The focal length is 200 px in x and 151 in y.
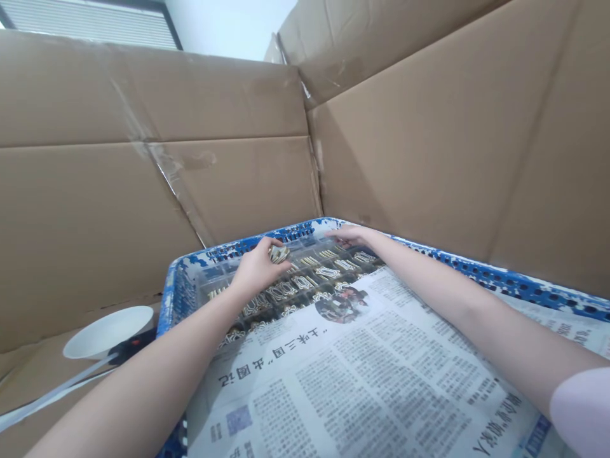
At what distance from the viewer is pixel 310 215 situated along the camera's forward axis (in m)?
0.614

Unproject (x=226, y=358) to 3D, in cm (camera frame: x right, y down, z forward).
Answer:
(-8.5, 18.8, 22.8)

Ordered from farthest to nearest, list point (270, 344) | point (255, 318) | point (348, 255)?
point (348, 255)
point (255, 318)
point (270, 344)

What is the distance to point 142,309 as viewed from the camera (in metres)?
0.432

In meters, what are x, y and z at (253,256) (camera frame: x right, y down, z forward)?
(-0.075, 0.055, 0.307)

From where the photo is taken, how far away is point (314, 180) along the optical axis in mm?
575

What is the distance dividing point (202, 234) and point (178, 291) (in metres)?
0.199

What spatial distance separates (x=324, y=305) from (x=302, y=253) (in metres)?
0.273

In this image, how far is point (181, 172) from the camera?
443mm

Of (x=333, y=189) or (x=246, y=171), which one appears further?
(x=333, y=189)

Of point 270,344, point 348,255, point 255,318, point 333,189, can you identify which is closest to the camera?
point 270,344

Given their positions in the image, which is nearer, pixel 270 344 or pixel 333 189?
pixel 270 344

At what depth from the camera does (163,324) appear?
0.270 m

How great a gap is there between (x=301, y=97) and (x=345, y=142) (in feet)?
0.616

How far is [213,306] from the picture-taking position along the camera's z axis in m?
0.231

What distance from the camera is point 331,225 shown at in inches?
23.32

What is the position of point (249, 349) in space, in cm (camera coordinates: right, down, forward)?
(-6.4, 18.7, 24.3)

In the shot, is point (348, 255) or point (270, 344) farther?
point (348, 255)

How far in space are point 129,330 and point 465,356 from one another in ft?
1.634

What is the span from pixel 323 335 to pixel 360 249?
26.4cm

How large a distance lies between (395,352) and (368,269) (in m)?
0.201

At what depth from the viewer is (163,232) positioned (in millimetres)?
468

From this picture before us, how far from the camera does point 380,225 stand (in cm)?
44.6
